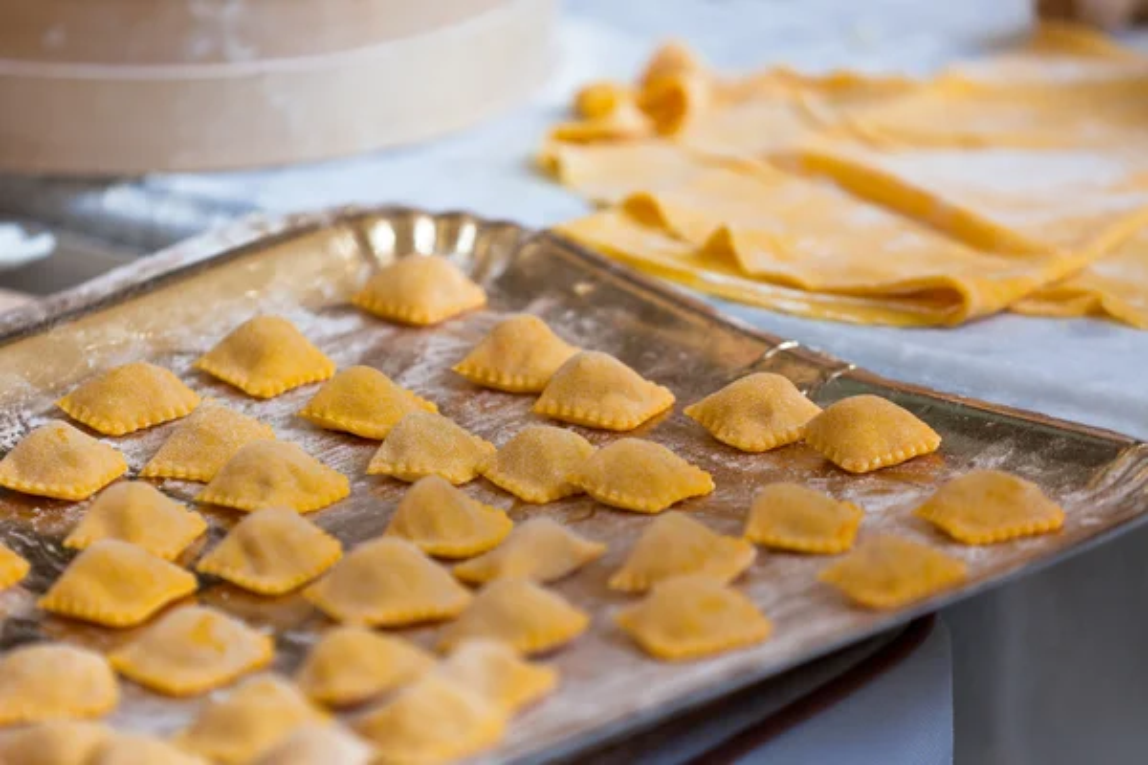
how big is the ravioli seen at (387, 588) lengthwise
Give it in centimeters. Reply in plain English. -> About 4.6cm.
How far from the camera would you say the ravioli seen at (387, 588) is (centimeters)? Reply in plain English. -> It's roughly 63.7cm from the lens.
